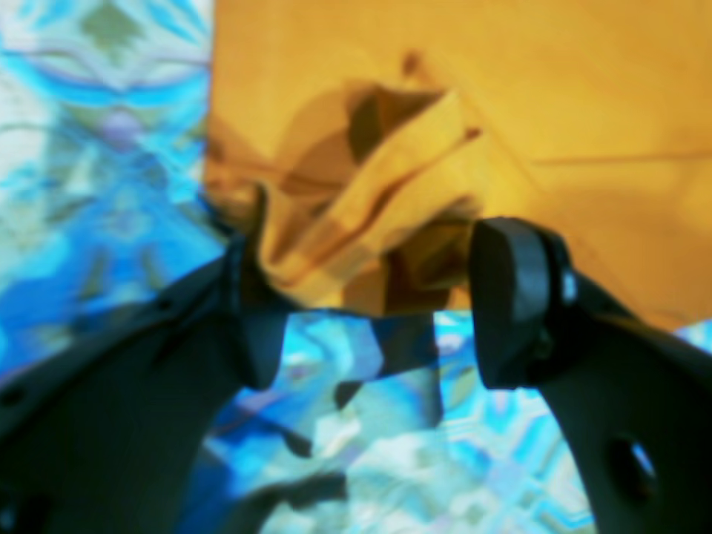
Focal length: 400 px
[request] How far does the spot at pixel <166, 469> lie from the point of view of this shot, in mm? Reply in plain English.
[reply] Looking through the camera, the spot at pixel <166, 469> is about 79 mm away.
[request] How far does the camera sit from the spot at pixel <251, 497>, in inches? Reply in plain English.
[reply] The spot at pixel <251, 497> lies at roughly 5.1 in from the camera.
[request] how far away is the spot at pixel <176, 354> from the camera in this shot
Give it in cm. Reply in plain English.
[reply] Along the camera's viewing axis, the spot at pixel <176, 354> is 7.8 cm out.
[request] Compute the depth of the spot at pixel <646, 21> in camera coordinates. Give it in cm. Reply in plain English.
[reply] Along the camera's viewing axis, the spot at pixel <646, 21> is 15.2 cm out.
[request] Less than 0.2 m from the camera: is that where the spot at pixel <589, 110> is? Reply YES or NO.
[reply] YES
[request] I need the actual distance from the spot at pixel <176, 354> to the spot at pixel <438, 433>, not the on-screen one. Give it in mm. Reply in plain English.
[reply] The spot at pixel <176, 354> and the spot at pixel <438, 433> sit about 99 mm from each other.
